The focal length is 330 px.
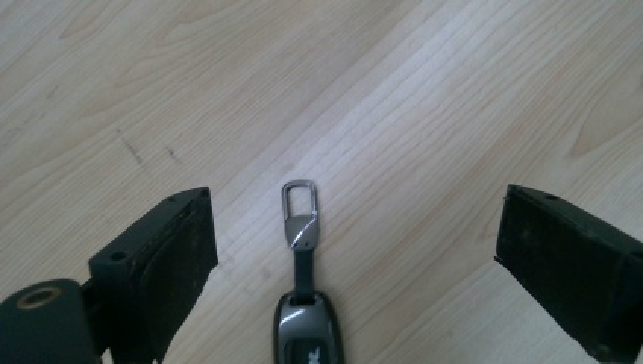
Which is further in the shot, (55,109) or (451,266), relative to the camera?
(55,109)

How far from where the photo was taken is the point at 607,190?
190 mm

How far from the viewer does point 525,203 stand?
86 mm

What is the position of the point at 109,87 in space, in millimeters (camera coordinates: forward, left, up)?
(222, 144, 65)

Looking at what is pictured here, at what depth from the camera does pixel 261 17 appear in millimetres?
215

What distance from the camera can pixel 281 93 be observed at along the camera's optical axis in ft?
0.693

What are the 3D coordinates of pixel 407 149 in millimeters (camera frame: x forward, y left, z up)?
(202, -52, 20)

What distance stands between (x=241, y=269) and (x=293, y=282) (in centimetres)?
3.4

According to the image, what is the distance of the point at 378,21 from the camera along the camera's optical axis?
0.207m

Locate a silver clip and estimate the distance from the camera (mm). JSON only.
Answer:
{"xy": [301, 211], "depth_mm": 206}

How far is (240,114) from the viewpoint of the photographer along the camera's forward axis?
0.213 m

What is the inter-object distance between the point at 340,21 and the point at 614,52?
0.539 feet

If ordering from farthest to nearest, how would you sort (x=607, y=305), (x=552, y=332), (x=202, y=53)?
(x=202, y=53)
(x=552, y=332)
(x=607, y=305)

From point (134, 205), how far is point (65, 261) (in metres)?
0.061

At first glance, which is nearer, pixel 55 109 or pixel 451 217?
pixel 451 217

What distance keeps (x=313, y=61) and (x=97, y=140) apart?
0.155 m

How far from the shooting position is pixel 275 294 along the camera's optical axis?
205 millimetres

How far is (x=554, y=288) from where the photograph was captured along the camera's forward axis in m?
0.078
